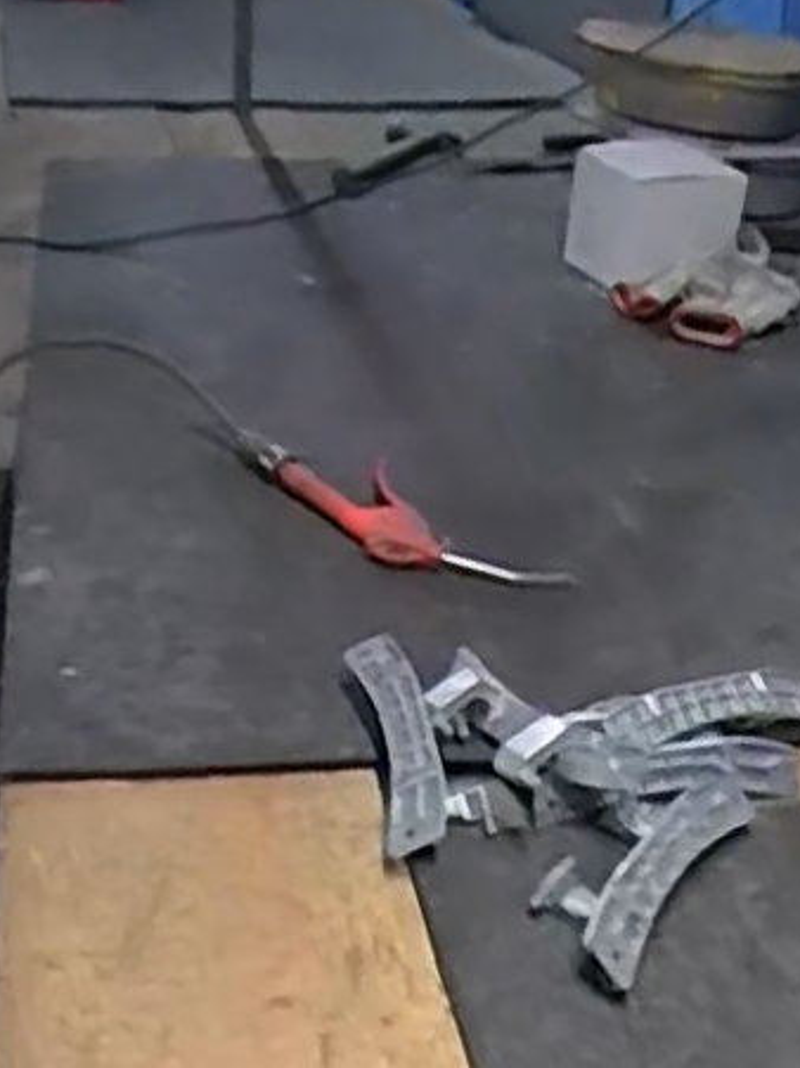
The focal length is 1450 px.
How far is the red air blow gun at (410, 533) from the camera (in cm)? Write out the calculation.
Endpoints: (241, 437), (573, 580)
Physical size ≈ 25.2 cm
Size in pixels = √((573 - 241)² + (580 - 437)²) = 361 px
Distance from the camera = focal length × physical size / size in pixels = 1450 × 25.2 / 361 = 101.2 cm
